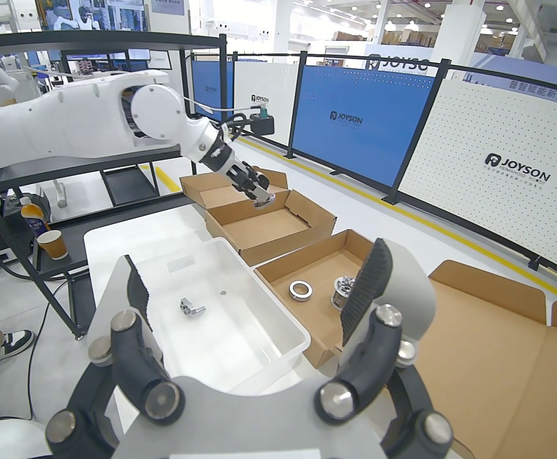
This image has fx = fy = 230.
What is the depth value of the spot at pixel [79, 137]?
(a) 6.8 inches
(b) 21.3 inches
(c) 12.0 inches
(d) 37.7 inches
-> (c) 12.0 inches
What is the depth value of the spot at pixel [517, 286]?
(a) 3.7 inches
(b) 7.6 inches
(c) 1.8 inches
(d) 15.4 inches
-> (d) 15.4 inches
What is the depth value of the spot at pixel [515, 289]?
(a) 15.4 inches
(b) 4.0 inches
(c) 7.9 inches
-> (a) 15.4 inches
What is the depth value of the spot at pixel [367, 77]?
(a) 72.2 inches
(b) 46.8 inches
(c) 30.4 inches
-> (a) 72.2 inches
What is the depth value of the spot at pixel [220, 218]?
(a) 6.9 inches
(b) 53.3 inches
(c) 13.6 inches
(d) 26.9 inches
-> (d) 26.9 inches
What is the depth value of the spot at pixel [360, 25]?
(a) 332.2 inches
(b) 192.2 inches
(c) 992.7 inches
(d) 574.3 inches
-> (b) 192.2 inches
